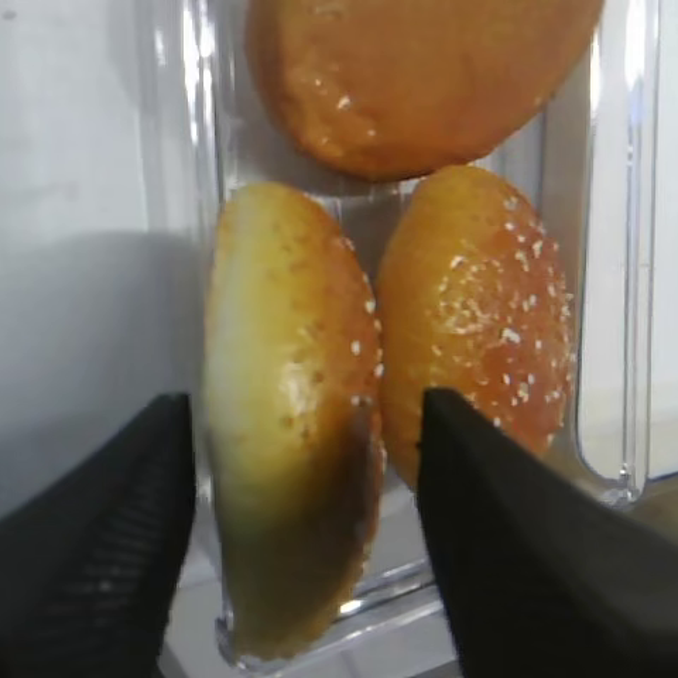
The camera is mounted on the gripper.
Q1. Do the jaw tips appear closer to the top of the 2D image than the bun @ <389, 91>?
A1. No.

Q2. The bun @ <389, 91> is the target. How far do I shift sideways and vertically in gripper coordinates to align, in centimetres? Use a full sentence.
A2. Aligning the claw with the bun @ <389, 91> in the gripper frame takes 2.1 cm to the right and 5.7 cm up.

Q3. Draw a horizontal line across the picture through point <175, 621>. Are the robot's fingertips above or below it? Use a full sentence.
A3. The robot's fingertips appear above point <175, 621> in the picture.

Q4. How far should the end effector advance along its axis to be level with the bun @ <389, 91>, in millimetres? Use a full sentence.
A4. The approach-axis offset between the TCP and the bun @ <389, 91> is 71 mm.

